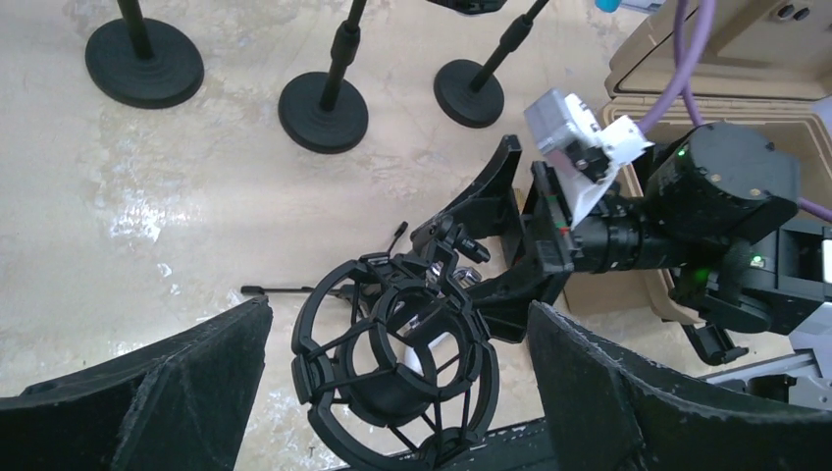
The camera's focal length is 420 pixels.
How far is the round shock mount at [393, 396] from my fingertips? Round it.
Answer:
About 4 cm.
